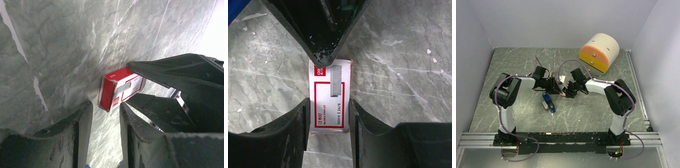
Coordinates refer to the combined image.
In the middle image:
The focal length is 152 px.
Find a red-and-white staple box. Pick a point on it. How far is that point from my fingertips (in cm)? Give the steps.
Where the fingertips would meet: at (330, 102), depth ≈ 14.9 cm
Red-and-white staple box: at (329, 90), depth ≈ 13.4 cm
Forward = object depth - fingertip depth = 13.4 - 14.9 = -1.5 cm
Right of the fingertips ≈ 0.0 cm
Down from the fingertips ≈ -1.2 cm
Total distance = √(forward² + right² + down²) = √((-1.5)² + 0.0² + (-1.2)²) = 1.9 cm
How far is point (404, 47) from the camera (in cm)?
14.5
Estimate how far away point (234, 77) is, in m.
0.150
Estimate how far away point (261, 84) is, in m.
0.151
